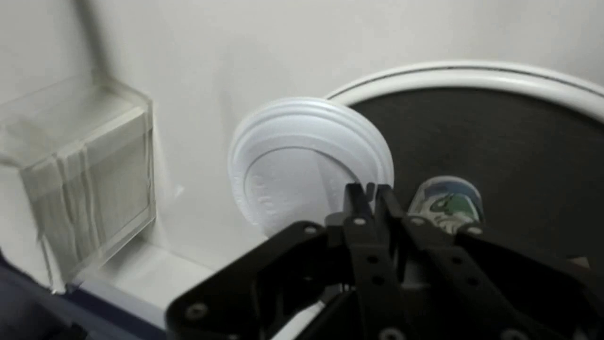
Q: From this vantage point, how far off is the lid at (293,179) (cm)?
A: About 18cm.
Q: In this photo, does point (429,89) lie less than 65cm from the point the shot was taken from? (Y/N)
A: Y
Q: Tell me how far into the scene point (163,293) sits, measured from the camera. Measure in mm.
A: Around 605mm.
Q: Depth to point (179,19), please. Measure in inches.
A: Close to 15in.
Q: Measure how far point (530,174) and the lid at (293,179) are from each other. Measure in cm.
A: They're about 23cm apart.
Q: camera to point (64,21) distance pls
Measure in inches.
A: The camera is 18in from point (64,21).
